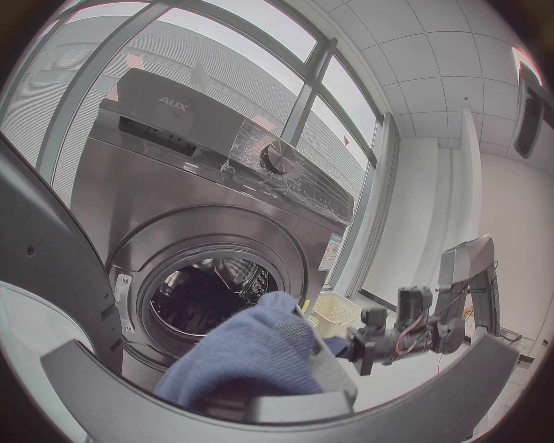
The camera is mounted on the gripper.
distance camera to the spot at pixel (x=233, y=246): 9.9 inches
sensor-to-spot at pixel (x=362, y=226) distance: 70.2 inches
closer to viewer the spot at pixel (x=349, y=143) vs the spot at pixel (x=285, y=232): the spot at pixel (x=285, y=232)
sensor-to-spot at pixel (x=307, y=226) distance: 12.9 inches
distance camera to the spot at pixel (x=306, y=308): 15.9 inches
the spot at pixel (x=306, y=308)–the spot at pixel (x=233, y=246) distance: 12.3 inches
